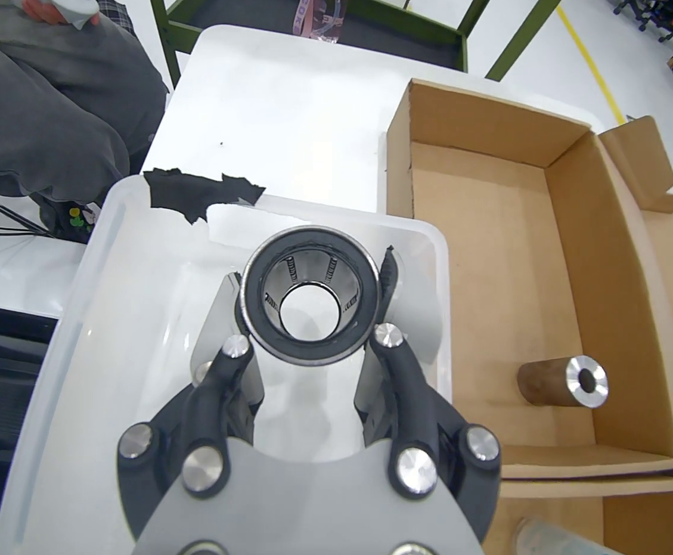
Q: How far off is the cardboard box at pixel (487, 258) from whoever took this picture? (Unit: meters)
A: 0.292 meters
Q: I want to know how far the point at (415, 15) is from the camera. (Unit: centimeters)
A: 68.5 centimeters
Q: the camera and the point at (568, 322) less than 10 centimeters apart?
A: nope
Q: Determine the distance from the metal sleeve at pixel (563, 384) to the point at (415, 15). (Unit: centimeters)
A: 88.1 centimeters
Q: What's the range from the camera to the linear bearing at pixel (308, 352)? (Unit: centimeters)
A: 10.1 centimeters
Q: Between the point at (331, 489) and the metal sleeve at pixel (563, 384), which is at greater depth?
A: the metal sleeve at pixel (563, 384)
